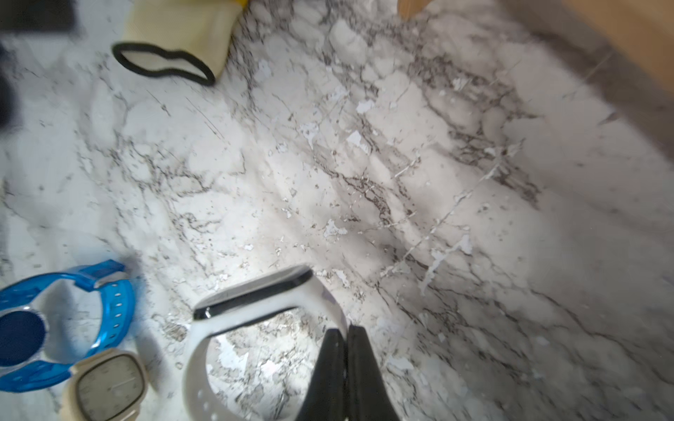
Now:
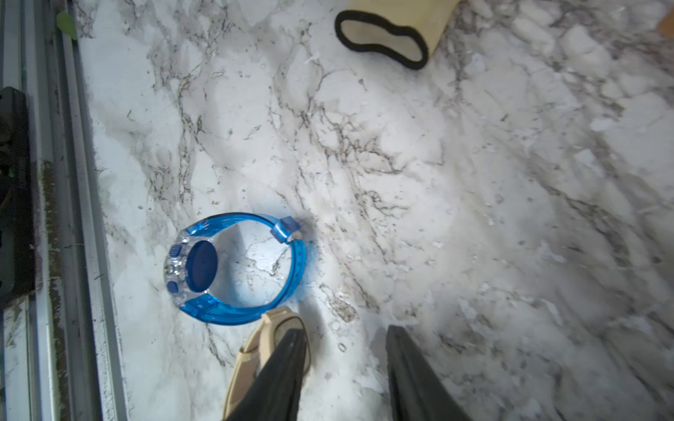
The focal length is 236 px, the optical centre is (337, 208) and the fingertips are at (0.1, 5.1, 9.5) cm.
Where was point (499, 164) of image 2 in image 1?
[290, 161]
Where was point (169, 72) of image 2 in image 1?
out of view
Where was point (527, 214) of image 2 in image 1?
[316, 199]
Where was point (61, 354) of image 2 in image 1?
out of view
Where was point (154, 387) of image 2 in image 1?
out of view
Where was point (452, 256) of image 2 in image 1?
[261, 254]
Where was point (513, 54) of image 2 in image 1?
[292, 56]
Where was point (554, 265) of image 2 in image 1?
[339, 238]
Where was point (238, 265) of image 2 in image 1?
[71, 321]
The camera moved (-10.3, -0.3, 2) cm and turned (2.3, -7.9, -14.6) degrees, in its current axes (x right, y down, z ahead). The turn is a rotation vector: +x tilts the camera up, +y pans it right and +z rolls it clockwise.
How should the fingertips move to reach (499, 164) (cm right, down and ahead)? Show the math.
Match in image 1: (290, 161)
Lens distortion: small
With the camera's turn undone = (290, 161) rotated by (-2.3, 7.9, 14.6) degrees = (335, 165)
Parallax in x = 335 - 499 = -164 px
Pixels from centre = 335 - 337 = -2 px
Depth = (focal length · move right - pixels from centre · move ahead) / parallax = (236 · (-10.3) - (-2) · 2) / (-164) = (-2430.8 - (-4)) / (-164) = -2426.8 / (-164) = 14.8 cm
Right of the camera ≈ 10.1 cm
Down from the camera ≈ -2.6 cm
Offset = (right, down, depth) - fingertips = (10.1, -2.6, 14.8) - (0.1, 5.1, 9.5) = (10.0, -7.7, 5.3) cm
Between the fingers? no
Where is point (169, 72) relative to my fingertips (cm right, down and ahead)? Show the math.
Match in image 1: out of view, so can't triangulate
Estimated depth ≈ 21.5 cm
Right of the camera ≈ -15.4 cm
Down from the camera ≈ -11.6 cm
Offset = (right, down, depth) - fingertips = (-15.4, -11.6, 21.5) - (0.1, 5.1, 9.5) = (-15.5, -16.7, 12.0) cm
Between the fingers? no
